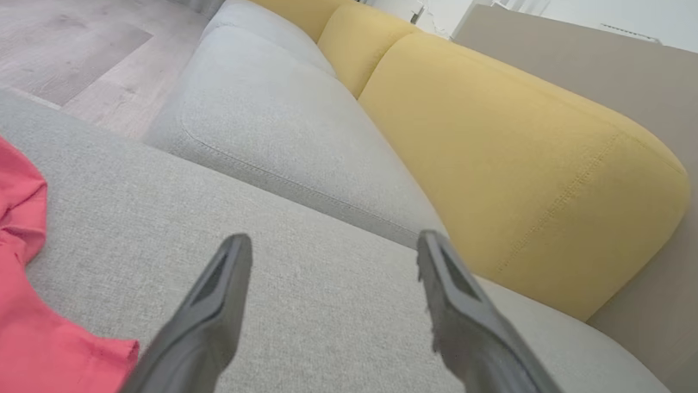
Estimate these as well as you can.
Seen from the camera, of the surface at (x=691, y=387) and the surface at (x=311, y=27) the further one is the surface at (x=311, y=27).
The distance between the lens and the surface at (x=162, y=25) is 240.4 centimeters.
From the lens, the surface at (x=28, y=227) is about 22.6 centimeters away.
